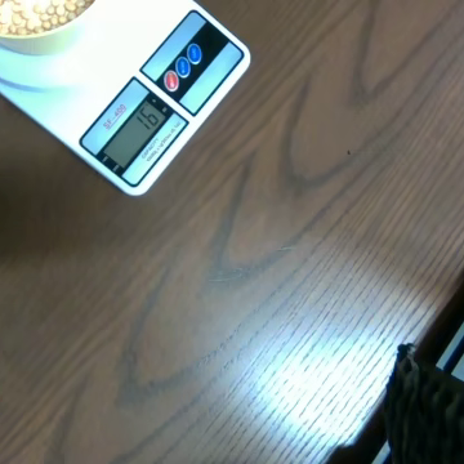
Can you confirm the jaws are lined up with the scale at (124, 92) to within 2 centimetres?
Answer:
No
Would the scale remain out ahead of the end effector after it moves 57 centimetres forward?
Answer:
No
